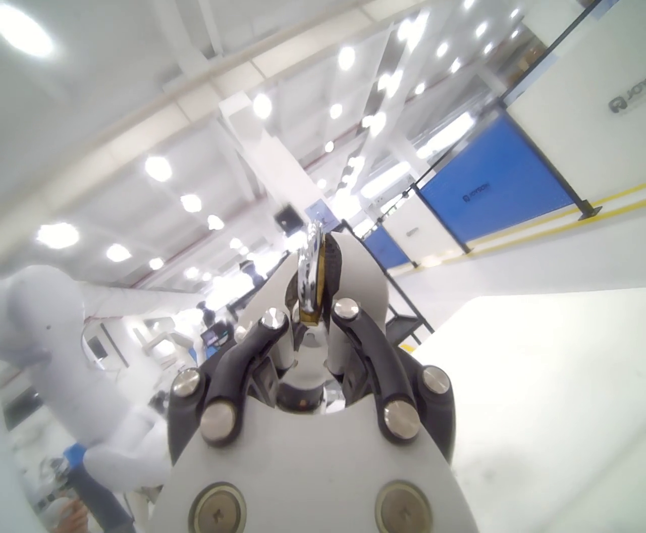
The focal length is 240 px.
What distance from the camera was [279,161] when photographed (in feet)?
9.229

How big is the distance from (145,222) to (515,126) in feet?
14.959

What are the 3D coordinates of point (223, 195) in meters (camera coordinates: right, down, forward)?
(-1.622, -1.066, 4.206)

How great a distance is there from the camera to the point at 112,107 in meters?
2.221

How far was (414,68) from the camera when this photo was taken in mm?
3543

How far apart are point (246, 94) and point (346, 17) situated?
1410mm

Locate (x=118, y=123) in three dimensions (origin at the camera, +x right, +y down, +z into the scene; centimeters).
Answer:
(-193.1, -129.0, 224.8)

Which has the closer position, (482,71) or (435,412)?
(435,412)

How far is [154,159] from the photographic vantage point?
280.0cm

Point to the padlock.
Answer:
[311,282]

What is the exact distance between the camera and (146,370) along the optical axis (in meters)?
4.785

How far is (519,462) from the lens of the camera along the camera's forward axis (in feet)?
0.775

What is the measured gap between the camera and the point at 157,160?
111.65 inches

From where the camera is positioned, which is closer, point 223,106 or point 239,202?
point 223,106

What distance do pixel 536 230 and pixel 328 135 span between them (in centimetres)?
336.4

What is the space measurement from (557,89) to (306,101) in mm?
2782

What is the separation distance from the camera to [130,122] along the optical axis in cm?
226.8

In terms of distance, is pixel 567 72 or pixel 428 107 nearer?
pixel 567 72
